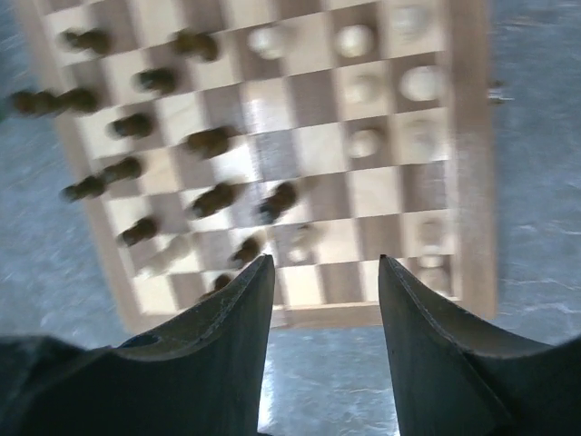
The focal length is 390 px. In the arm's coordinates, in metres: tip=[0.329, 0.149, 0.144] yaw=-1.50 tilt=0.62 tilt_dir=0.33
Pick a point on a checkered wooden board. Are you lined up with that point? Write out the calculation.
Checkered wooden board: at (368, 200)
Going straight down, the gripper lands at: (356, 199)
Error right in the picture ≈ 0.008 m
Error up in the picture ≈ -0.001 m
Picture right, in the arm's axes = (cos(yaw), sin(yaw)) = (cos(-1.50), sin(-1.50)) = (0.071, -0.997)
Picture up, in the arm's axes = (-sin(yaw), cos(yaw)) = (0.997, 0.071)
Move = error right · picture right + error up · picture up = 0.008 · (0.071, -0.997) + (-0.001) · (0.997, 0.071) = (0.000, -0.008) m
New position = tip + move = (0.329, 0.149) + (0.000, -0.008) = (0.329, 0.141) m
Distance to move = √(0.000² + (-0.008)²) = 0.008 m
Lined up (within 0.02 m)? 0.008 < 0.02, so yes
